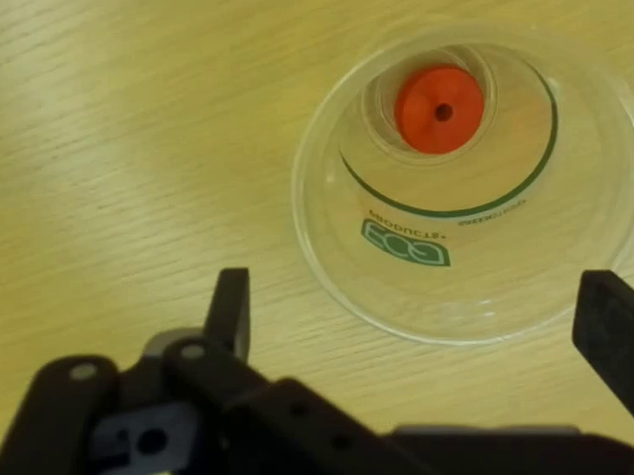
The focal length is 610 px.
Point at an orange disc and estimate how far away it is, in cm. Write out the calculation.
Position in the image: (440, 97)
Edge pixels: (395, 109), (483, 109)
Size in pixels = 483 - 395 = 88 px
Actual size ≈ 3.5 cm
Distance = focal length * actual size / size in pixels = 610 * 3.5 / 88 = 24.3 cm
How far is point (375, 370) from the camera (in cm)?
32.7
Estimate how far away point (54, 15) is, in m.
0.26
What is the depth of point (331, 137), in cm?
27.2
